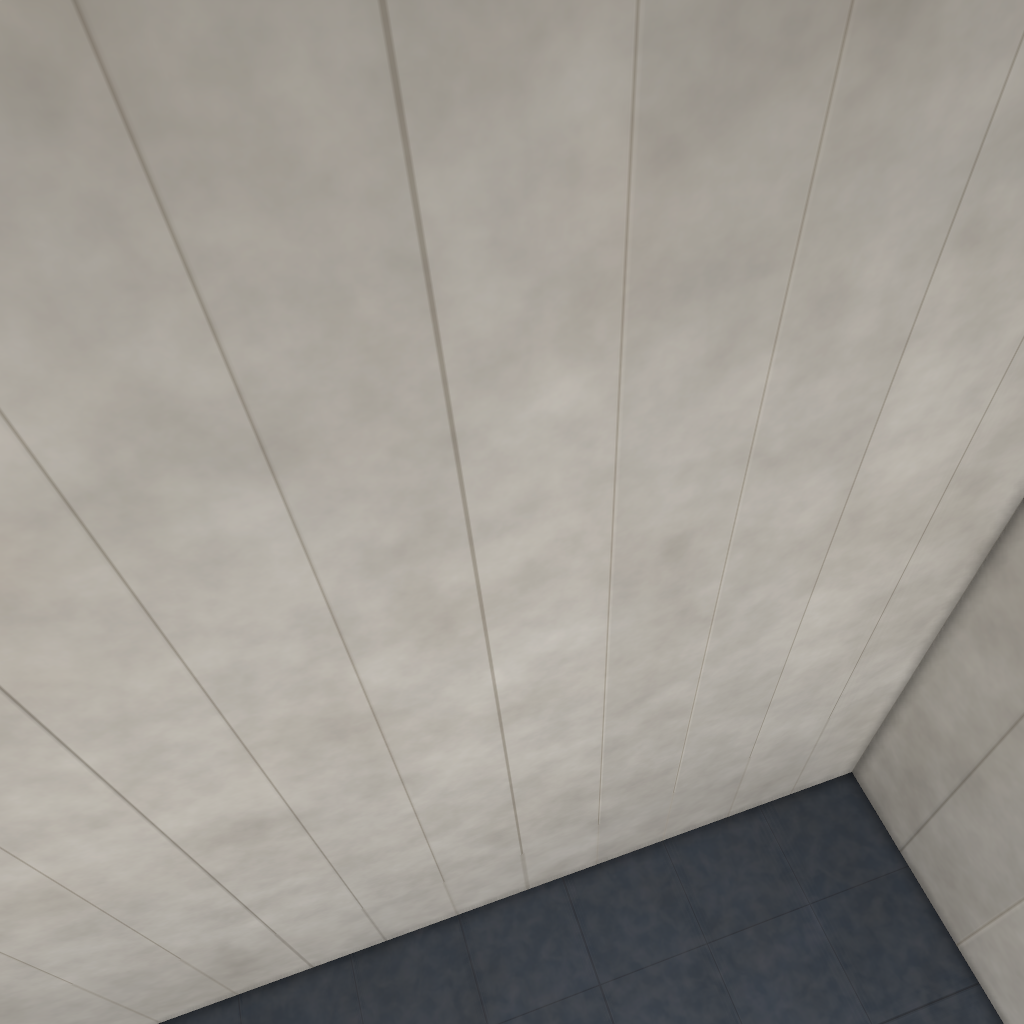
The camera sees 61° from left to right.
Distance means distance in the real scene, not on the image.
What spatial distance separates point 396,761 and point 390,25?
121.0 centimetres

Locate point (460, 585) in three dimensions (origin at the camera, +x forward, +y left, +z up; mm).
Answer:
(1192, 71, -102)

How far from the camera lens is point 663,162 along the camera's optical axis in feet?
2.60

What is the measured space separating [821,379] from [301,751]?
3.188 feet

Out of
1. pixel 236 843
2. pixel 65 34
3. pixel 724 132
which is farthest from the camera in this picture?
pixel 236 843

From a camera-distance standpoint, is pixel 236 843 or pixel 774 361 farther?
pixel 236 843

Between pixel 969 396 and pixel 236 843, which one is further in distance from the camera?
pixel 236 843

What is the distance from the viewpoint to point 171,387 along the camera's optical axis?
2.645 feet

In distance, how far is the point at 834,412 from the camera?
3.829 ft

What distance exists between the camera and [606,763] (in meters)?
1.86

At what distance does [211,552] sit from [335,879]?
1.15 metres

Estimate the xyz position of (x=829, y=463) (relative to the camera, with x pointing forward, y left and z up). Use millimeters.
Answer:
(1257, -464, 71)

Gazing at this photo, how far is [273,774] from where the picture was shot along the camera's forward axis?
142.5 centimetres

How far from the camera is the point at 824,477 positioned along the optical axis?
1.28 meters

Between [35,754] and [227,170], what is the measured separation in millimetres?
887

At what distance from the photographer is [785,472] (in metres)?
1.24

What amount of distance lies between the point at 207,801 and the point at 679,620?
0.84 m

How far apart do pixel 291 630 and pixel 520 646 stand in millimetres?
383

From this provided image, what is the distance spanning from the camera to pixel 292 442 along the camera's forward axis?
90.3cm

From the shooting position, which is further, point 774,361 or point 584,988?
point 584,988

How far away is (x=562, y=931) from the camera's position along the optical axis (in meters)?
2.29

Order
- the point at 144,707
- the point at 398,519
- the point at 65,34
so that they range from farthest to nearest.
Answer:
1. the point at 144,707
2. the point at 398,519
3. the point at 65,34

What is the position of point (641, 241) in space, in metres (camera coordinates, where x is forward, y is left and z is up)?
(0.852, -0.128, 0.268)
